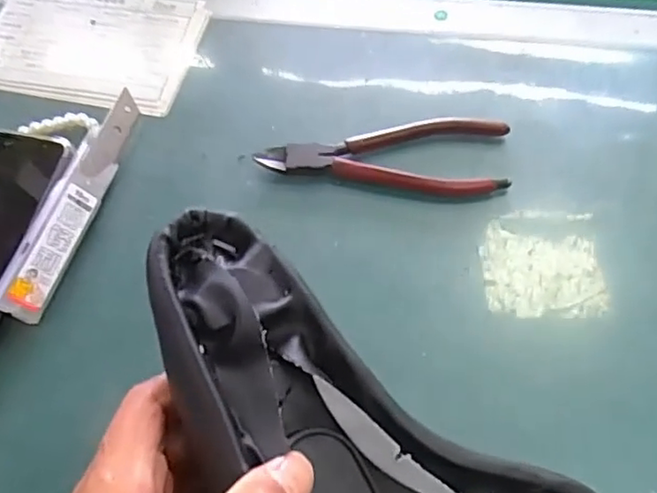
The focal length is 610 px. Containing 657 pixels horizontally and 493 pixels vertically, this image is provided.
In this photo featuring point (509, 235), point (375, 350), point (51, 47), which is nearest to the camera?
point (375, 350)

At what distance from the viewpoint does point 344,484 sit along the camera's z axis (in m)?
0.20

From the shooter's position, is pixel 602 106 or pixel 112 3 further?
pixel 112 3

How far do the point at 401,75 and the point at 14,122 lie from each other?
26.1 cm

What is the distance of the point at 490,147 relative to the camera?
387mm

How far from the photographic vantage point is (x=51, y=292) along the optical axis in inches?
13.26

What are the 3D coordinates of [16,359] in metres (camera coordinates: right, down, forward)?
(-0.166, 0.060, 0.330)

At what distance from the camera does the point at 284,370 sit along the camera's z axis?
0.21 m

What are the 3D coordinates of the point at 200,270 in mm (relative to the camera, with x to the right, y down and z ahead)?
(-45, 9, 215)

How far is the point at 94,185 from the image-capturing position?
0.37 meters

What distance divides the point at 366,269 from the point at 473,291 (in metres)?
0.06

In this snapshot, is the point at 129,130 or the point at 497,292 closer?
the point at 497,292

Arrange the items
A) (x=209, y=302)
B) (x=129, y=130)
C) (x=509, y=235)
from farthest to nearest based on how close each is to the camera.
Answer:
(x=129, y=130) → (x=509, y=235) → (x=209, y=302)

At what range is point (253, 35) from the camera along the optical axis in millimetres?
443

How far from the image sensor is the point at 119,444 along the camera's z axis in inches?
7.79

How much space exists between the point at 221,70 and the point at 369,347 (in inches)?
9.02

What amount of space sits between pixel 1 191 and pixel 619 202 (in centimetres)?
41.7

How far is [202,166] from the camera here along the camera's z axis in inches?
15.23

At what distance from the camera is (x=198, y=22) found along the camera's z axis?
452mm

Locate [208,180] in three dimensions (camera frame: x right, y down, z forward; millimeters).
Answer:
(-74, -41, 380)

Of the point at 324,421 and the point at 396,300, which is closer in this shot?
the point at 324,421

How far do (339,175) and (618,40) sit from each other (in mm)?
239

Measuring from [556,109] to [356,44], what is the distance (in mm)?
147
